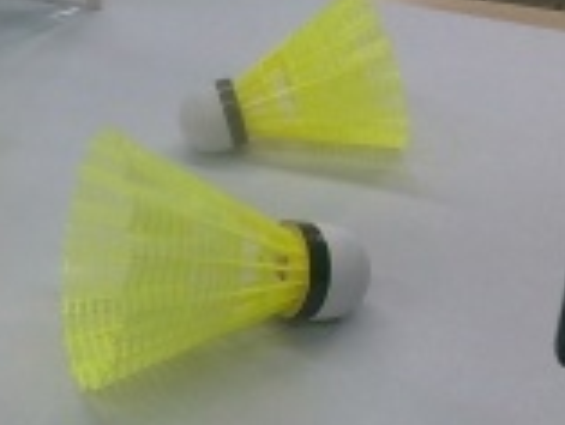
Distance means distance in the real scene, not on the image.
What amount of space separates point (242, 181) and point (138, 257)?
12.2 centimetres

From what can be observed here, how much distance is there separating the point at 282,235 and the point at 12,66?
9.33 inches

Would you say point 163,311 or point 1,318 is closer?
point 163,311

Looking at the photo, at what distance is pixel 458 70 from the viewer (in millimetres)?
390

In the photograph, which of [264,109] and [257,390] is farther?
[264,109]

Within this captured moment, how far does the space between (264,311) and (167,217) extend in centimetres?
4.1

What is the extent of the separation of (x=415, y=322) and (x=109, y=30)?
0.912 ft

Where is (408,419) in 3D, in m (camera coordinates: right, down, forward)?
(0.028, 0.049, 0.198)

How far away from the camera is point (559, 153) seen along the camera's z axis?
1.048 ft

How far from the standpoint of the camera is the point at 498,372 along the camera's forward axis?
214 millimetres

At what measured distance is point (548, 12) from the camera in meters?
0.534

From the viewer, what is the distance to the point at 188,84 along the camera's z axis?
1.212 feet

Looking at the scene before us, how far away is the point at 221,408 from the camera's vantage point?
0.642ft

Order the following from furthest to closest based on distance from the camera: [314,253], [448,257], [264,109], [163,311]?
[264,109] → [448,257] → [314,253] → [163,311]

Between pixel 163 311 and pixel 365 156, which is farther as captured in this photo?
pixel 365 156

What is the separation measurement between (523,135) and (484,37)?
116 mm

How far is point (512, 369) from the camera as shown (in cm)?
21.5

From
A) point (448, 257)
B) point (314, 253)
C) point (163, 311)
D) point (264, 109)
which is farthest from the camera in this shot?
point (264, 109)

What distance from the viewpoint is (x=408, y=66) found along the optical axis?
393 mm

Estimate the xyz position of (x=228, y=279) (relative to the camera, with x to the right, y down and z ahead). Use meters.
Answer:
(-0.014, 0.016, 0.197)

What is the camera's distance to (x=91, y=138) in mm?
318

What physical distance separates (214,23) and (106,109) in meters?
0.128

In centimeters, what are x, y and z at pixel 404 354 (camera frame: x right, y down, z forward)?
(3.0, 3.7, 21.7)
